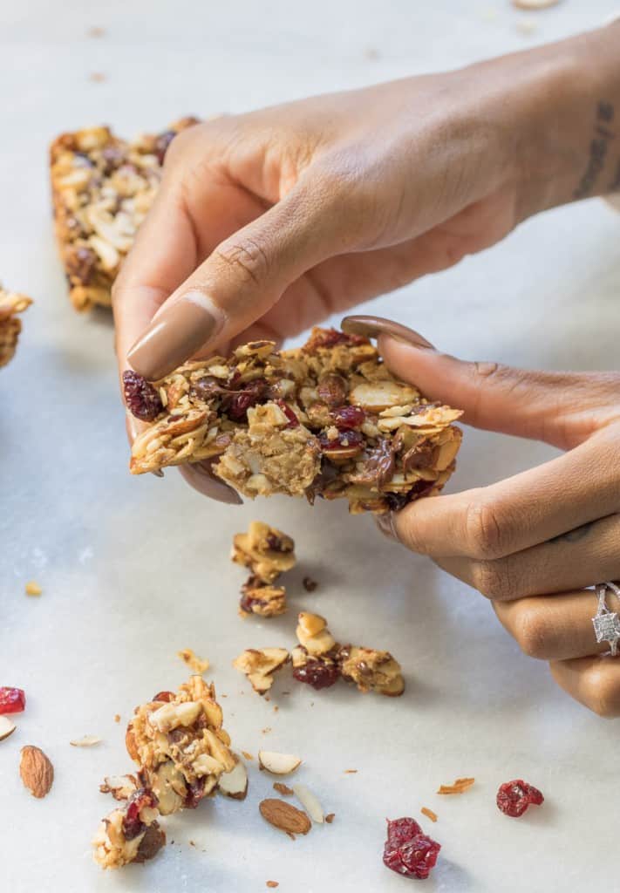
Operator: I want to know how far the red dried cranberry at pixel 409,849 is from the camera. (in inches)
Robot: about 14.2 inches
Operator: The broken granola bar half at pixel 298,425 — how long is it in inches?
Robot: about 3.1 inches
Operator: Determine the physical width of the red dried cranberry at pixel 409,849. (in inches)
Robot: about 0.5 inches
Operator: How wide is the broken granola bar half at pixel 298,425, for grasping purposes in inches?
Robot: about 1.5 inches
